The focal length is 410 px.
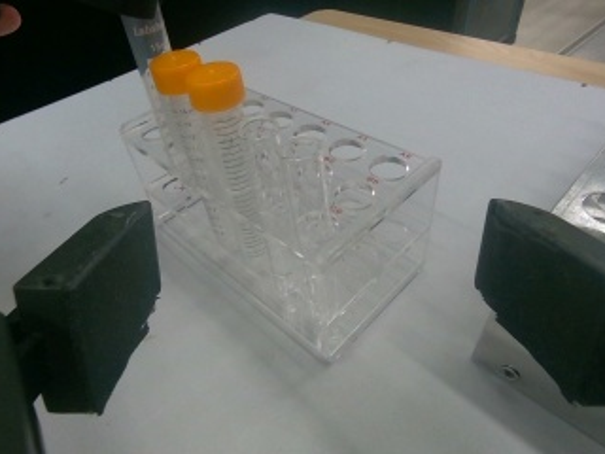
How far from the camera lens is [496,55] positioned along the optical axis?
46.0cm

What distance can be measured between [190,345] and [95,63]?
62.6 centimetres

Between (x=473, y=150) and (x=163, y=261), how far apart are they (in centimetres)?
23.2

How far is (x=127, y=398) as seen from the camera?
0.622 feet

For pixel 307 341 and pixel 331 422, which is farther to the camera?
pixel 307 341

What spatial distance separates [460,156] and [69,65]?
61.9 cm

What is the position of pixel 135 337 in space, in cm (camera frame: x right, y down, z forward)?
(-3.4, 2.2, 8.1)

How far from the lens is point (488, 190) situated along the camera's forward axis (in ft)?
0.898

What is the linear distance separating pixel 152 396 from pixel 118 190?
17.4 centimetres

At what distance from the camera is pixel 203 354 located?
0.666 feet

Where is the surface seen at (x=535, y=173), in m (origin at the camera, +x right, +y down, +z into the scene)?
(0.158, -0.036, 0.282)

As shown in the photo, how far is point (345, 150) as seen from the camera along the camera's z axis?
0.652ft

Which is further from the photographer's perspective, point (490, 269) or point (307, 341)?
point (307, 341)

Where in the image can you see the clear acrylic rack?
(343, 284)

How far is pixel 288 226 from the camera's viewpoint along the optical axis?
6.45 inches

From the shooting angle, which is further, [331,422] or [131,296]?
[331,422]

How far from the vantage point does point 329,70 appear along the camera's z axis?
1.387 ft

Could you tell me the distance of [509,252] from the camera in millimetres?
86
